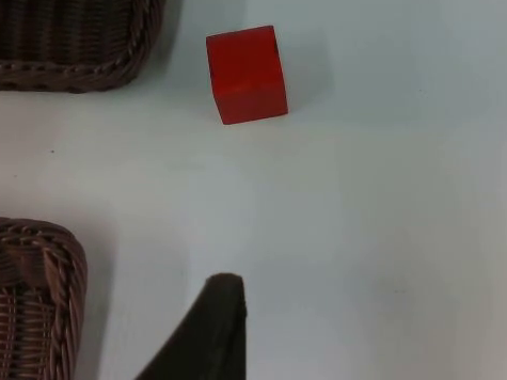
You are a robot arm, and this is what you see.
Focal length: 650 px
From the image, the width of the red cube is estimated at 5 cm.
